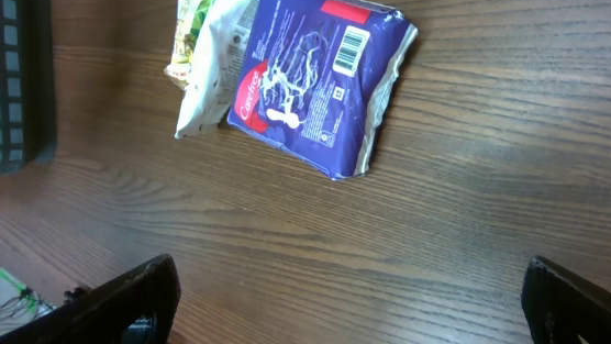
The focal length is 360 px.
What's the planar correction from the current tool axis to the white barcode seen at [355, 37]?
Right by 0.004 m, then up by 0.036 m.

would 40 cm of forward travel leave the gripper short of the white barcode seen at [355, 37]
No.

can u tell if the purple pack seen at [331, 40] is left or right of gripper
Left.

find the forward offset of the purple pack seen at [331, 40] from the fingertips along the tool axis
Approximately 0.191 m.

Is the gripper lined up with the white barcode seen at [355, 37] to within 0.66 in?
No.

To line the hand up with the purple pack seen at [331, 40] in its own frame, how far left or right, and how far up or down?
Left by 0.014 m, then up by 0.033 m.

